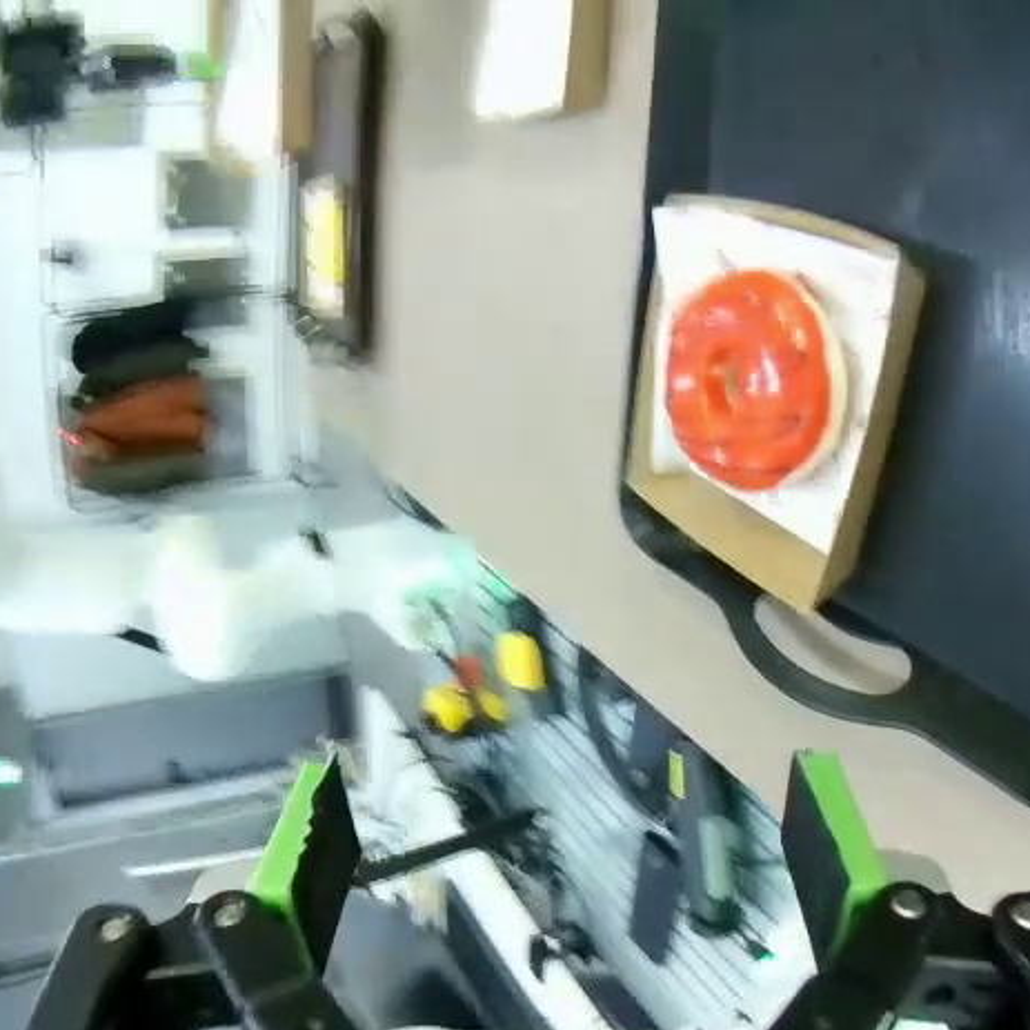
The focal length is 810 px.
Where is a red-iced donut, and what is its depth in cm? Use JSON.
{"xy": [748, 379], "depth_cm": 31.5}
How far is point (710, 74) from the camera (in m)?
0.34
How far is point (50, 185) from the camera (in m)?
3.20
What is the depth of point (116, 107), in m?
3.22
